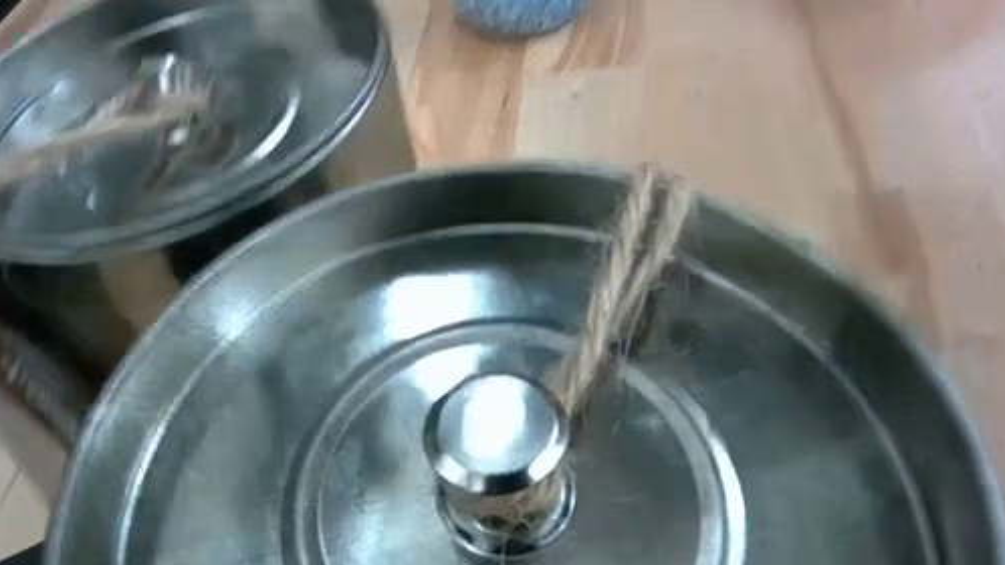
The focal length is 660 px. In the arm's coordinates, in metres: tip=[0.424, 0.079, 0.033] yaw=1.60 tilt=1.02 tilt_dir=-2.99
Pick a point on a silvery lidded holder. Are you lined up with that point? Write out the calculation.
Silvery lidded holder: at (497, 465)
Going straight down, the gripper lands at: (508, 472)
Gap right in the picture ≈ 0.002 m
Gap up in the picture ≈ -0.015 m
Picture right, in the arm's axes = (cos(yaw), sin(yaw)) = (cos(1.60), sin(1.60)) = (-0.029, 1.000)
Picture up, in the arm's axes = (-sin(yaw), cos(yaw)) = (-1.000, -0.029)
Move = gap right * picture right + gap up * picture up = 0.002 * (-0.029, 1.000) + (-0.015) * (-1.000, -0.029) = (0.015, 0.002) m
Goal = tip + move = (0.424, 0.079) + (0.015, 0.002) = (0.439, 0.081) m
Length of the move = sqrt(0.015^2 + 0.002^2) = 0.015 m
Lined up (within 0.02 m)? 0.015 < 0.02, so yes
